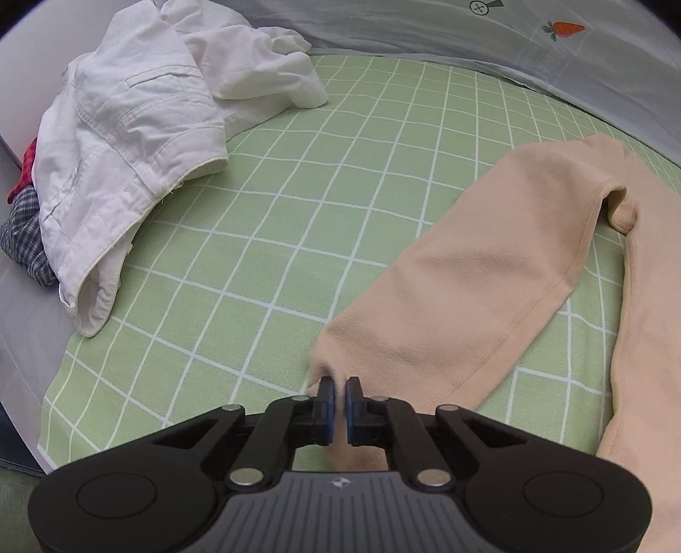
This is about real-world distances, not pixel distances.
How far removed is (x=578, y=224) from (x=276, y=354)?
0.23 meters

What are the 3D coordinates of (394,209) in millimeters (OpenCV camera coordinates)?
(40, -76, 225)

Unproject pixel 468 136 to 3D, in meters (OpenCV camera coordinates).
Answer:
(0.129, -0.174, 0.266)

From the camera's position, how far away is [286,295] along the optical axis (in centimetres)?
20.1

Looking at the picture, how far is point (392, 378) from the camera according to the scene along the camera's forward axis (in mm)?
163

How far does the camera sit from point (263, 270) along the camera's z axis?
211 millimetres

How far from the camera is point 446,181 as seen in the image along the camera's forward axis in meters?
0.24

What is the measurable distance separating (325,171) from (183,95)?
0.15m

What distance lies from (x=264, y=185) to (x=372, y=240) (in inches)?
4.33

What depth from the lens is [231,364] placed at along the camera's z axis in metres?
0.18

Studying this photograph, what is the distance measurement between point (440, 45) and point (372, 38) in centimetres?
10.7

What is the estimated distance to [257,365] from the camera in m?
0.18

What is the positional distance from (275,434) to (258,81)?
328mm

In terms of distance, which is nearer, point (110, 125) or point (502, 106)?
point (110, 125)

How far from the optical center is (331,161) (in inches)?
10.07

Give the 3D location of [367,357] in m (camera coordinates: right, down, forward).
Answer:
(0.015, 0.024, 0.168)

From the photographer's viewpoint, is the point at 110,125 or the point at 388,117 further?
the point at 388,117

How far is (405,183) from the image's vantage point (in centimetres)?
23.8

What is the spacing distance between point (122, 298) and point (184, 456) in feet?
0.68

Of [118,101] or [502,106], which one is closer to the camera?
[118,101]

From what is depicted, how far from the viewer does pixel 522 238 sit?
0.19m
